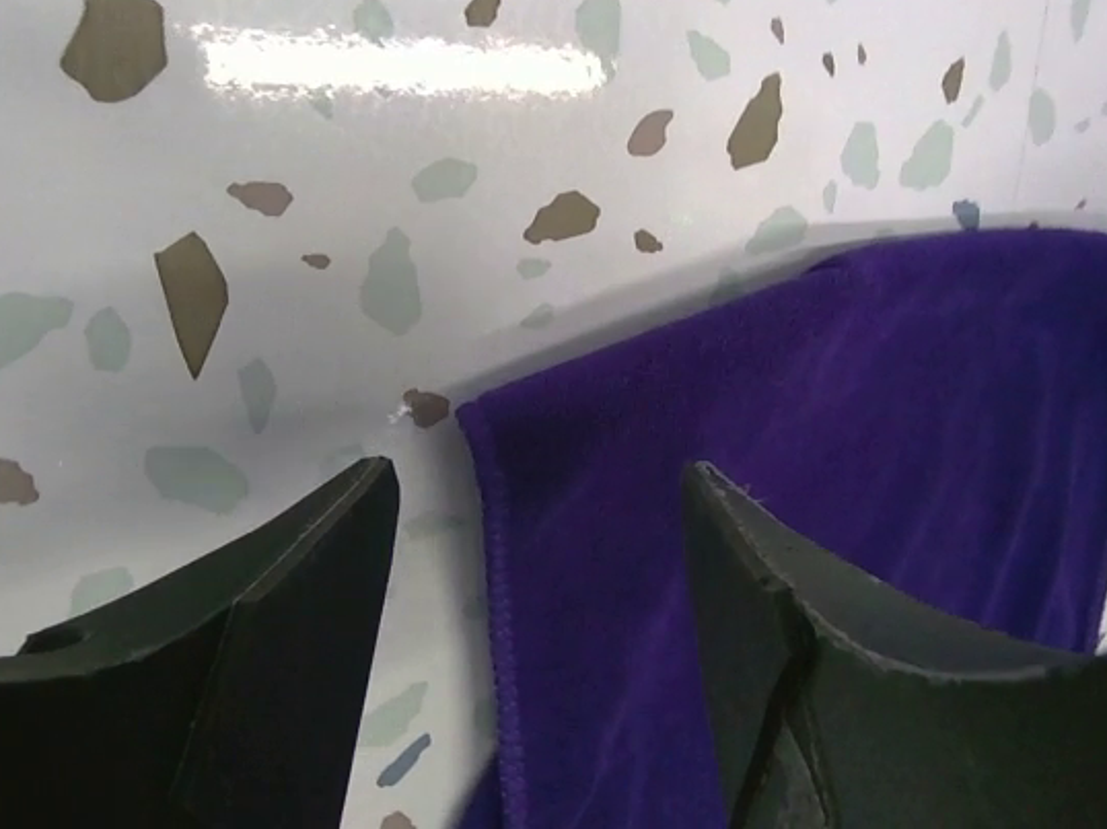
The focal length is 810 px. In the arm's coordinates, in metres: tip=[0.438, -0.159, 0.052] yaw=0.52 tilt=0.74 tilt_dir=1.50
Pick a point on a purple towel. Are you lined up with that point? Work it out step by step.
Purple towel: at (943, 406)
Spot straight below the gripper: (479, 426)
Gap right in the image ≈ 0.164 m
Gap up in the image ≈ -0.022 m, ignoring height (the point only appears above the landing spot because of the viewpoint)
Image right, in the arm's axes = (cos(yaw), sin(yaw)) = (cos(0.52), sin(0.52)) = (0.868, 0.497)
Image up, in the arm's axes = (-sin(yaw), cos(yaw)) = (-0.497, 0.868)
Move = gap right × image right + gap up × image up = 0.164 × (0.868, 0.497) + (-0.022) × (-0.497, 0.868) = (0.153, 0.062) m
Target = tip + move = (0.438, -0.159) + (0.153, 0.062) = (0.591, -0.097) m
Distance to move = √(0.153² + 0.062²) = 0.165 m
Lined up (within 0.02 m)? 0.165 ≥ 0.02, so no
